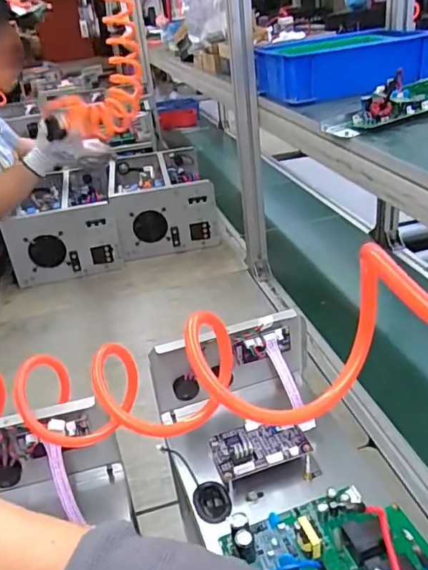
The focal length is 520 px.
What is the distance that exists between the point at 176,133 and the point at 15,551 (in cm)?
241.8

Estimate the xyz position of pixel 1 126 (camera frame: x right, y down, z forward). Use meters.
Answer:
(-0.556, -0.413, 1.382)

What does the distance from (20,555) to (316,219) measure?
4.782ft

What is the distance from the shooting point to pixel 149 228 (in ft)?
4.41

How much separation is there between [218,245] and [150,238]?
0.18m

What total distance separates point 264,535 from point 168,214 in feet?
3.25

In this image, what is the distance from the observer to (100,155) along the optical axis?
4.581ft

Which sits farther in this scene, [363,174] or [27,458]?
[363,174]

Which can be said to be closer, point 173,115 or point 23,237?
point 23,237

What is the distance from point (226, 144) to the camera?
247.8 centimetres

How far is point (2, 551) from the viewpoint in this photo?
0.876ft

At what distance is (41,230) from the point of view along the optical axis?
126.6 cm

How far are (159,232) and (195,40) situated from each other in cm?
51.8

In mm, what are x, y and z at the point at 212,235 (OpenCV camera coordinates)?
(-3, -130, 1391)

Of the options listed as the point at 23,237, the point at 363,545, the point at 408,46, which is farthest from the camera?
the point at 23,237

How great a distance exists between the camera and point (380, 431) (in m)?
0.77

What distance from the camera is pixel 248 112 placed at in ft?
3.60

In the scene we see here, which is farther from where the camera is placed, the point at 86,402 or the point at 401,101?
the point at 401,101

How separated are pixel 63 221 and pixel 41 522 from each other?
1.06 metres

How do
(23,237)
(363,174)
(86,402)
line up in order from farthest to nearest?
(23,237)
(363,174)
(86,402)

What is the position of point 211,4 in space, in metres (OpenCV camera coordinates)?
(-0.006, -0.718, 1.354)

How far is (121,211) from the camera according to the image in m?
1.29

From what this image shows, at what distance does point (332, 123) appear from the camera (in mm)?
783
